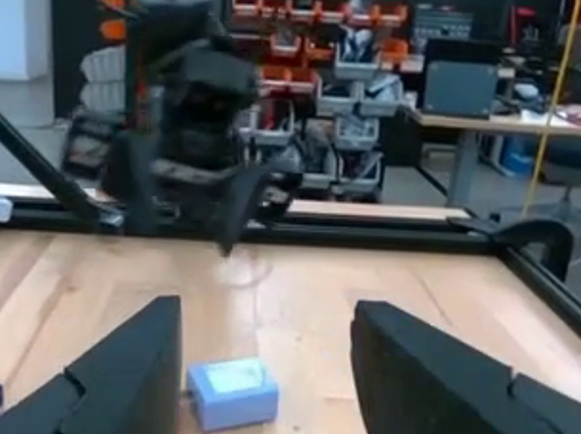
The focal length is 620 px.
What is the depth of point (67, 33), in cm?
434.0
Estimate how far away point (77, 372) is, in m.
0.074
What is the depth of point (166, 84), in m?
0.476
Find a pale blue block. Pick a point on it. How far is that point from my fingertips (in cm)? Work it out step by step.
Where the fingertips would meet: at (266, 320), depth ~ 10.9 cm
Pale blue block: at (233, 389), depth ~ 42.2 cm
Forward = object depth - fingertip depth = 42.2 - 10.9 = 31.3 cm
Right of the fingertips ~ 0.8 cm
Down from the fingertips ~ 10.0 cm
Distance = sqrt(forward**2 + right**2 + down**2) = sqrt(31.3**2 + 0.8**2 + 10.0**2) = 32.9 cm
